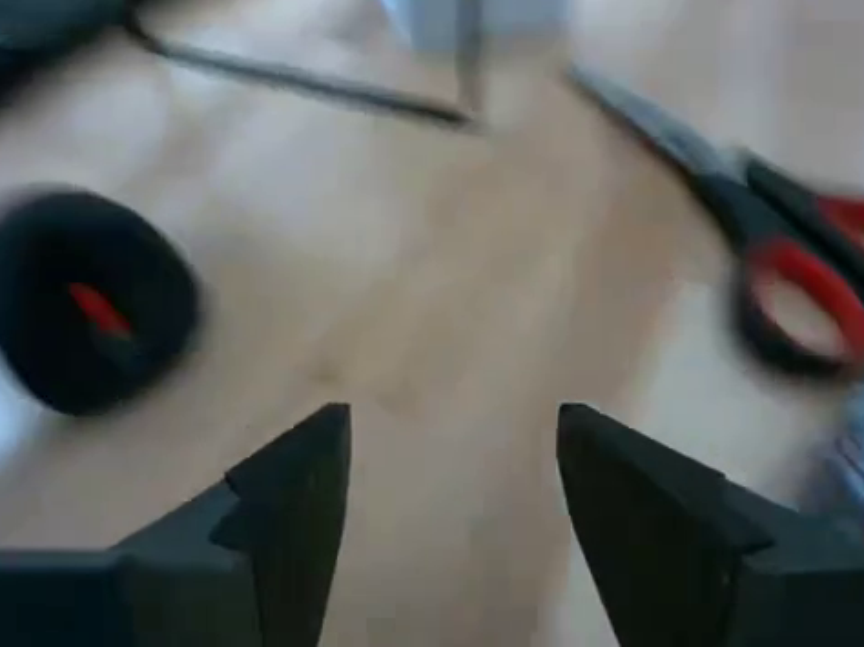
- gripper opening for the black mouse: 5.9 centimeters
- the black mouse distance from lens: 18.0 centimeters
